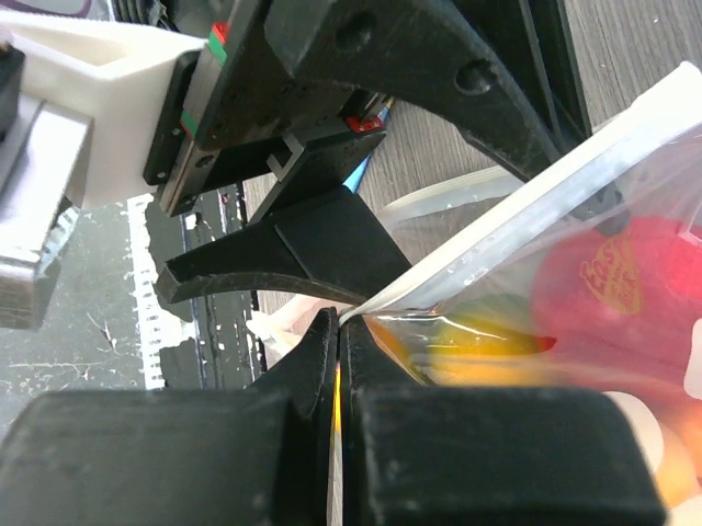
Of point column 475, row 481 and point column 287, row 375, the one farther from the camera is point column 287, row 375.
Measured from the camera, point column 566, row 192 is 5 inches away.
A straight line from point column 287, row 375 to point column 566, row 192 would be 3 inches long.
